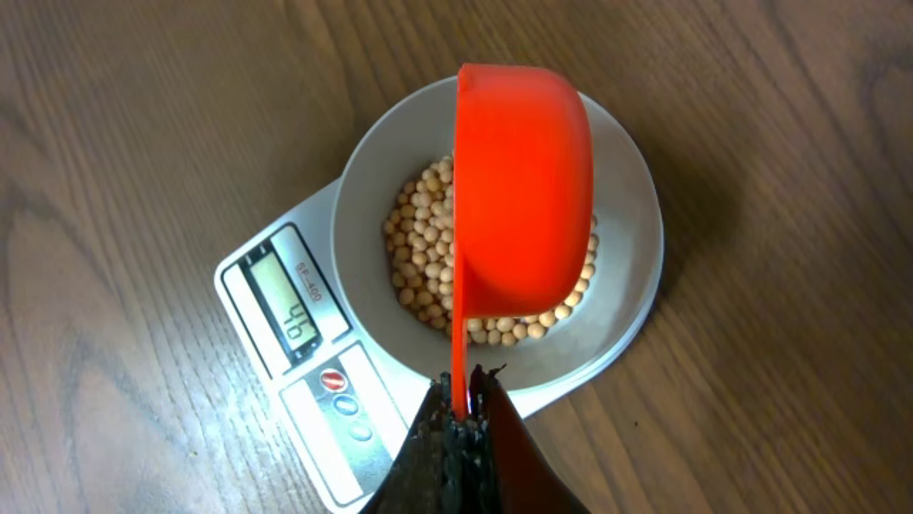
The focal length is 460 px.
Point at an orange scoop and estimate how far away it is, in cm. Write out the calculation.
Pixel: (524, 143)
Endpoints: (455, 241), (585, 243)
Apparent size = √((585 − 455)² + (243 − 241)²) = 130 px
Physical size ≈ 2.8 cm
Depth = focal length × physical size / apparent size = 460 × 2.8 / 130 = 9.9 cm
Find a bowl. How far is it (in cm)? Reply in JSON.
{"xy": [407, 140], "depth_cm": 18.6}
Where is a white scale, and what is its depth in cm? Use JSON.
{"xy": [347, 394], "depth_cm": 23.4}
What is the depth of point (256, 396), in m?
0.262
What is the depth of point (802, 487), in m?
0.217
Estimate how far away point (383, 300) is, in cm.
18.9
